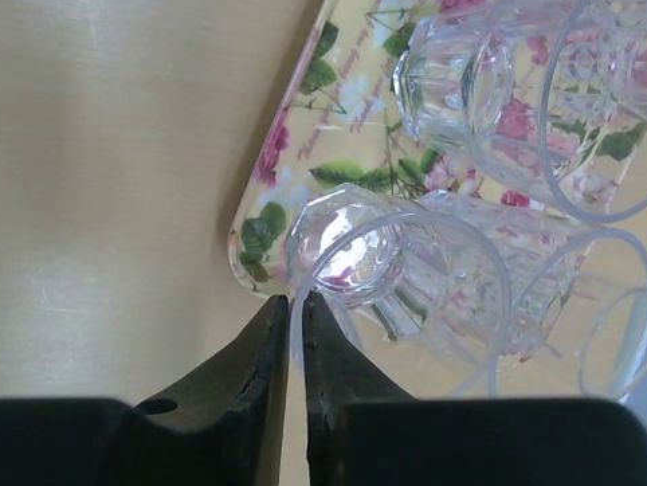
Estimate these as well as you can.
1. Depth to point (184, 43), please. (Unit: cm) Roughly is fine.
19
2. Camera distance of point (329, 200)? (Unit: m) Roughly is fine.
0.23
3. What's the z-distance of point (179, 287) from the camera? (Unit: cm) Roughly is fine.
21
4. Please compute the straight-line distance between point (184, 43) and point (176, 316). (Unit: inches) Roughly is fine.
4
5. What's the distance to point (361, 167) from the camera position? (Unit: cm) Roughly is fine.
23
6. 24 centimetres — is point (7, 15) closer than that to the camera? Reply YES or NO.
YES
